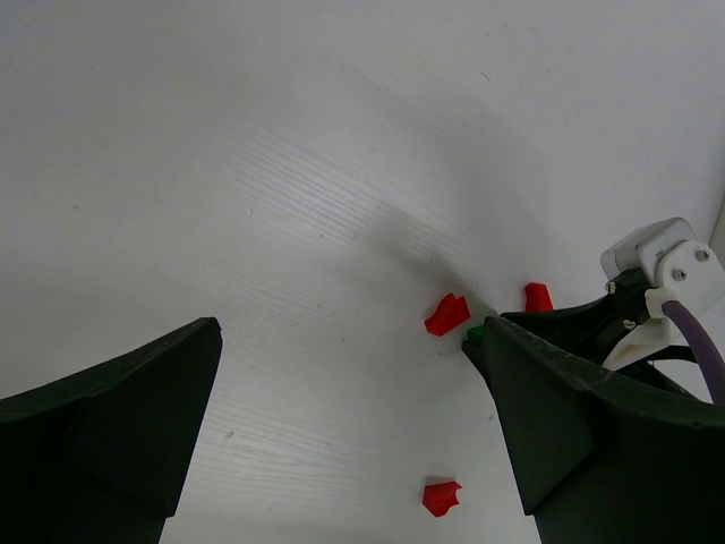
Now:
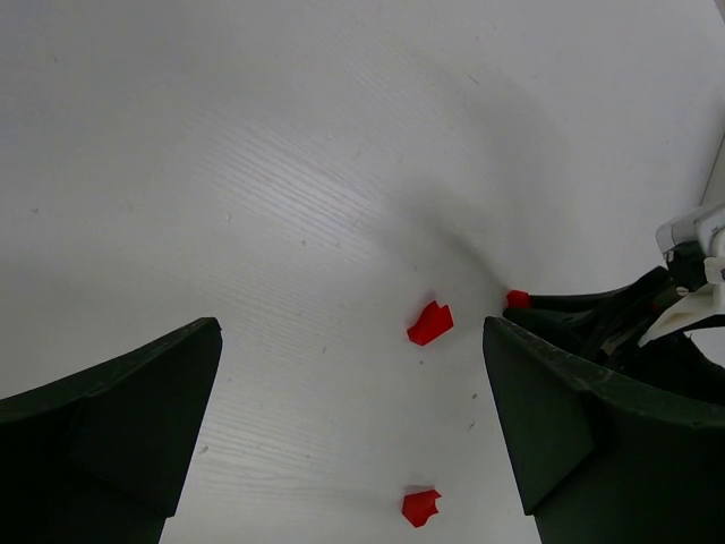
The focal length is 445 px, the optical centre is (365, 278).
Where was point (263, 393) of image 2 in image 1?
[285, 381]
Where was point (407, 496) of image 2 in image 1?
[427, 487]
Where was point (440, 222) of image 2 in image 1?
[455, 215]
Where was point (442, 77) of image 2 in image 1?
[454, 74]
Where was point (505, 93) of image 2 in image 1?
[518, 88]
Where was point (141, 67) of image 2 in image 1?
[168, 72]
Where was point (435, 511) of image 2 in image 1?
[456, 502]
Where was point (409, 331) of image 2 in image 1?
[426, 322]
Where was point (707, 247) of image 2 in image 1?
moved
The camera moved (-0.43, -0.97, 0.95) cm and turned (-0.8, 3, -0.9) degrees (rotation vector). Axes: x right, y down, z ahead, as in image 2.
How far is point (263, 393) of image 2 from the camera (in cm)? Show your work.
Same point in image 1: (285, 381)
Lens distortion: small
Without the rotation = (285, 381) rotated by (0.8, -3, 0.9) degrees = (259, 374)
Shift in y = 374 - 393 = -19 px
Pixels from centre = 374 - 278 = 96 px
Depth = (focal length * move down - pixels from centre * move ahead) / shift = (445 * (-0.97) - 96 * 0.95) / (-19) = (-431.65 - 91.2) / (-19) = -522.85 / (-19) = 27.5 cm
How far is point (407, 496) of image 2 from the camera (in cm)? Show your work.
Same point in image 1: (427, 487)
Lens distortion: small
Without the rotation = (427, 487) rotated by (0.8, -3, 0.9) degrees = (400, 479)
Shift in y = 479 - 496 = -17 px
Pixels from centre = 479 - 278 = 201 px
Depth = (focal length * move down - pixels from centre * move ahead) / shift = (445 * (-0.97) - 201 * 0.95) / (-17) = (-431.65 - 190.95) / (-17) = -622.6 / (-17) = 36.6 cm
